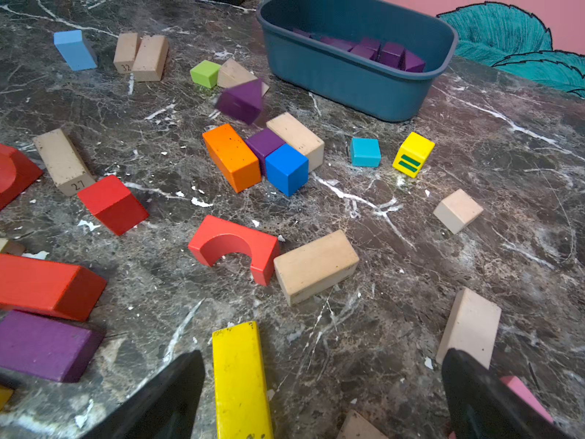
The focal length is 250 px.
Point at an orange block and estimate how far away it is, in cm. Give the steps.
Position in the image: (233, 156)
Opposite edges: (213, 129), (253, 185)
Size in the image = sqrt((253 - 213)**2 + (185 - 129)**2) = 69 px
Actual size ~ 6.6 cm
Distance = focal length * actual size / size in the image = 250 * 6.6 / 69 = 23.9 cm
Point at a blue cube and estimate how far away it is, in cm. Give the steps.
Position in the image: (286, 163)
Opposite edges: (271, 153), (303, 184)
Size in the image = sqrt((303 - 271)**2 + (184 - 153)**2) = 45 px
Actual size ~ 4.2 cm
Distance = focal length * actual size / size in the image = 250 * 4.2 / 45 = 23.3 cm
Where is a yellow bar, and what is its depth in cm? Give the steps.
Position in the image: (238, 360)
Opposite edges: (215, 384), (265, 379)
Size in the image = sqrt((265 - 215)**2 + (384 - 379)**2) = 50 px
Actual size ~ 3.1 cm
Distance = focal length * actual size / size in the image = 250 * 3.1 / 50 = 15.5 cm
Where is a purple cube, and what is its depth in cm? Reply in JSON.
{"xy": [33, 345], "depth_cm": 15.5}
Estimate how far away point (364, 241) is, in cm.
23.0
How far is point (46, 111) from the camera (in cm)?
28.3
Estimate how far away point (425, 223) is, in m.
0.246
